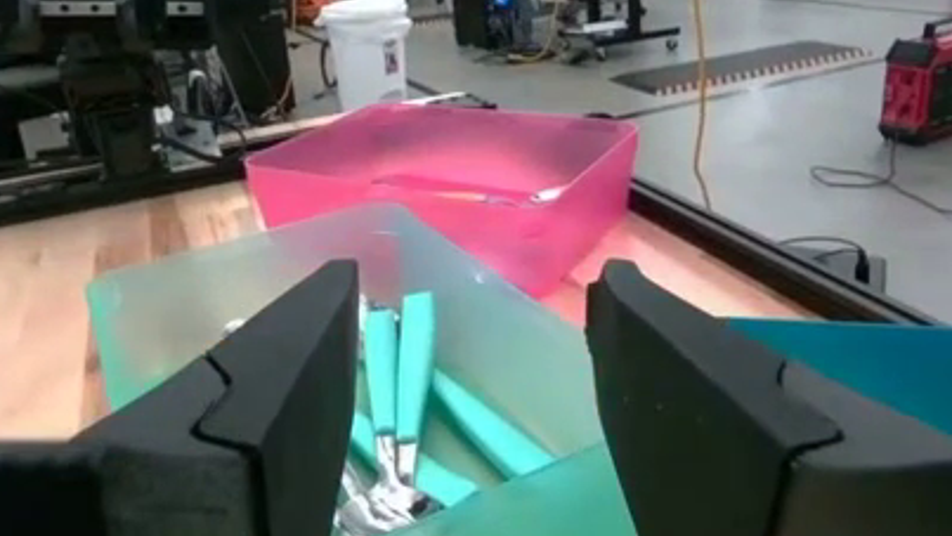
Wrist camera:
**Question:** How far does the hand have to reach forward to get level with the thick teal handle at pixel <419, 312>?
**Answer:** 0.270m

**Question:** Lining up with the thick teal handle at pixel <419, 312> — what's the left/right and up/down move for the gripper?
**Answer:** left by 0.000m, down by 0.167m

